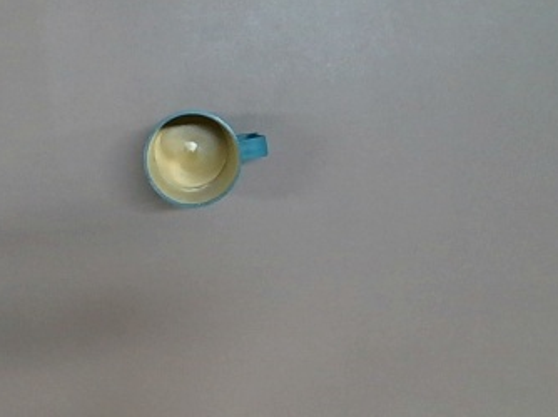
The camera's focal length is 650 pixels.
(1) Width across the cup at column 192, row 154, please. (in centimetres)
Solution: ~9 cm
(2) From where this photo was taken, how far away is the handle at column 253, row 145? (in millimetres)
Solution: ~613 mm
